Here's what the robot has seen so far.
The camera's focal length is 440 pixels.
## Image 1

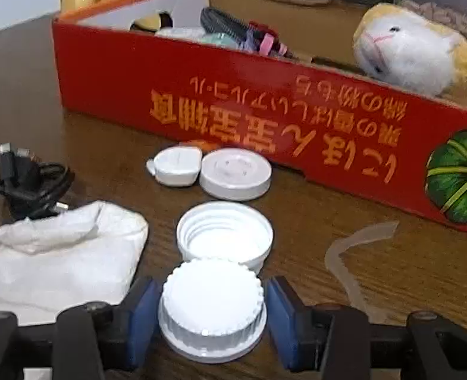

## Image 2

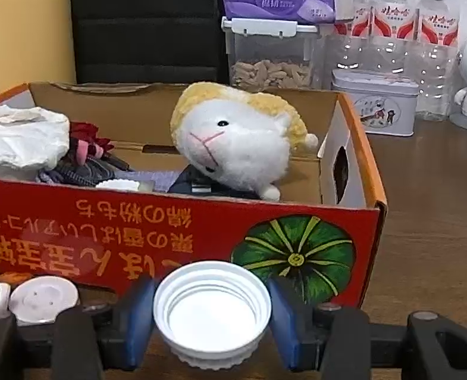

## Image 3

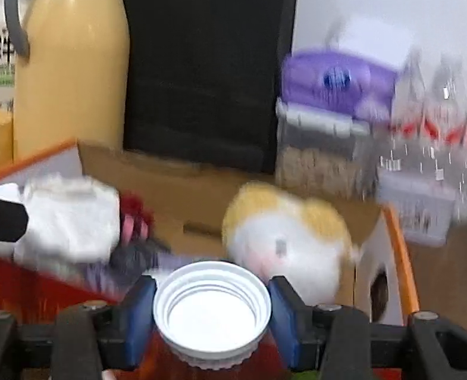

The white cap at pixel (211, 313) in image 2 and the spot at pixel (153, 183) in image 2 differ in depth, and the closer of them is the white cap at pixel (211, 313) in image 2.
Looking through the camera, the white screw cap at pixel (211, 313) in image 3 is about 13.1 cm away.
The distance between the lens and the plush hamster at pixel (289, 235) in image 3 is 26.4 cm.
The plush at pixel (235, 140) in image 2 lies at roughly 24.3 cm from the camera.
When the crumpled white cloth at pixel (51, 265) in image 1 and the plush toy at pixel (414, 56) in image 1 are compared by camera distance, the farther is the plush toy.
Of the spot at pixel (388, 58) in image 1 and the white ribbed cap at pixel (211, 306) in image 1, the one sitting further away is the spot at pixel (388, 58) in image 1.
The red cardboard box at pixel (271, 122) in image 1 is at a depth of 24.2 cm.
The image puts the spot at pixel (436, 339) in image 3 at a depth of 8.0 cm.
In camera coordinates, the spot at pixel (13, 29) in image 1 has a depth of 51.8 cm.
